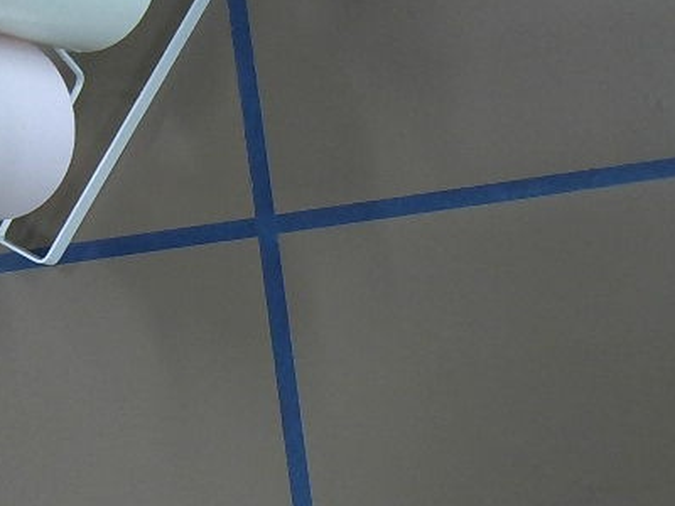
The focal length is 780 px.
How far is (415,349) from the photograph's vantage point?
1.301 feet

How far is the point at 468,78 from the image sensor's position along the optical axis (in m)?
0.409

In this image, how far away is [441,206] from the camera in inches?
15.87

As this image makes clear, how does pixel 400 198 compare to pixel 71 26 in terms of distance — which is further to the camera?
pixel 400 198

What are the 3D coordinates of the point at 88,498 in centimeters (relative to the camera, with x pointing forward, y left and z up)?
(39.6, 12.7, -12.6)

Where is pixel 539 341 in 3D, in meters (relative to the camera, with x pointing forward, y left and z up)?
(0.395, -0.102, -0.045)

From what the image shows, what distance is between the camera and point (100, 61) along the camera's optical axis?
0.416m

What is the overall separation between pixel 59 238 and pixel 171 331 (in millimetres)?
72

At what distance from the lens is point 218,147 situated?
41.1 centimetres

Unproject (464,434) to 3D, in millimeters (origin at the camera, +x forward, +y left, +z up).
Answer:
(392, -64, -92)

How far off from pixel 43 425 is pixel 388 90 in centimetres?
24.8

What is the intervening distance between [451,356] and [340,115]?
136 millimetres

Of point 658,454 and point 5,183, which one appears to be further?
point 658,454

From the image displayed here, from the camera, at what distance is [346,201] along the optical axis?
405mm

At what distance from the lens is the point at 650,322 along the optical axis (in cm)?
39.3

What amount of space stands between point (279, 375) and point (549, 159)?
17.6cm

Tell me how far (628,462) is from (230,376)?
20.5cm

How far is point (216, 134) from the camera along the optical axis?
1.350 feet

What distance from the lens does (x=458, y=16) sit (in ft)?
1.351

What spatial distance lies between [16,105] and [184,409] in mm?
176

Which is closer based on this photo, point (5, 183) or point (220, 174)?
point (5, 183)
